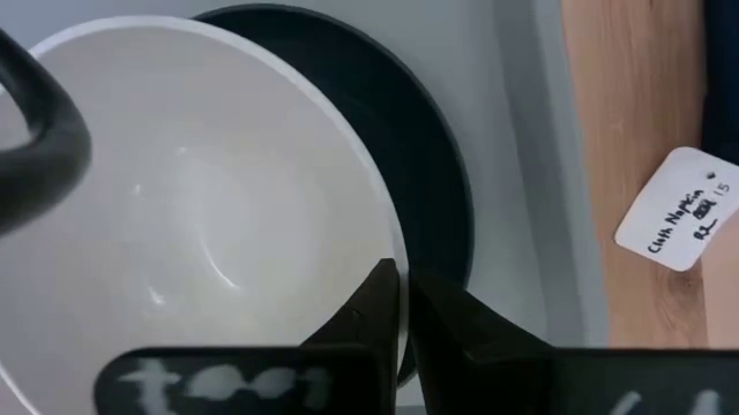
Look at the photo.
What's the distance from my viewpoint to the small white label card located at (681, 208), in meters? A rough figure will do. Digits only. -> 0.16
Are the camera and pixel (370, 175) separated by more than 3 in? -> yep
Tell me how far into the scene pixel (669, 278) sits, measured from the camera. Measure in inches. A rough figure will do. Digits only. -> 7
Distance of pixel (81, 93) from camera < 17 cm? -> yep
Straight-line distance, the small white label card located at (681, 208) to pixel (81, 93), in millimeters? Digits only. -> 234
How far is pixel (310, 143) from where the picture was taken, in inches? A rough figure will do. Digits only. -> 5
